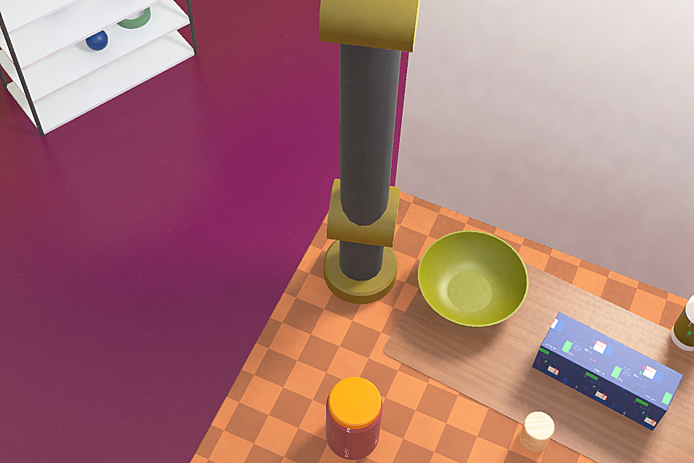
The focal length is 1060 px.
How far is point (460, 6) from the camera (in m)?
1.829
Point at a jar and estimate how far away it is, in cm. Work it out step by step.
Pixel: (353, 418)
Endpoints: (326, 418), (381, 418)
Size in pixels = 381 - 326 = 55 px
Actual size ≈ 7.6 cm
Depth = focal length * actual size / size in pixels = 1060 * 7.6 / 55 = 146.5 cm
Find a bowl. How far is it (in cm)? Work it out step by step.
Pixel: (473, 278)
Endpoints: (418, 278), (528, 278)
Size in pixels = 528 - 418 = 110 px
Actual size ≈ 17.4 cm
Depth = focal length * actual size / size in pixels = 1060 * 17.4 / 110 = 167.7 cm
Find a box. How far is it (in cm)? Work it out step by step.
Pixel: (607, 371)
Endpoints: (543, 339), (670, 403)
Size in pixels = sqrt((670 - 543)^2 + (403 - 339)^2) = 142 px
Actual size ≈ 20.1 cm
Depth = focal length * actual size / size in pixels = 1060 * 20.1 / 142 = 150.0 cm
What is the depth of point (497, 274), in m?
1.714
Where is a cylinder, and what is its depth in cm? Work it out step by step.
Pixel: (536, 431)
Endpoints: (527, 448), (545, 413)
Size in pixels = sqrt((545 - 527)^2 + (448 - 413)^2) = 39 px
Actual size ≈ 5.8 cm
Depth = focal length * actual size / size in pixels = 1060 * 5.8 / 39 = 157.6 cm
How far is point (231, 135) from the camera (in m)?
2.917
